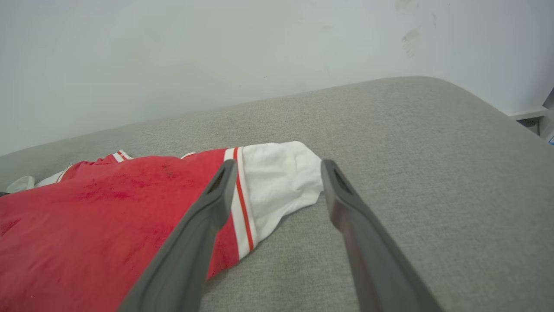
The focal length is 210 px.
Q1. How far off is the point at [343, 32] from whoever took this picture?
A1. 19.1 inches

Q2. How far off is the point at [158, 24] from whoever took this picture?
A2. 18.1 inches

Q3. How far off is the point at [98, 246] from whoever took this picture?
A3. 6.2 inches

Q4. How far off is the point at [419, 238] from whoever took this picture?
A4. 6.5 inches

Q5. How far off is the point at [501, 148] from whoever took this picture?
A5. 8.6 inches

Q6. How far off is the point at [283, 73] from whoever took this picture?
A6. 21.3 inches

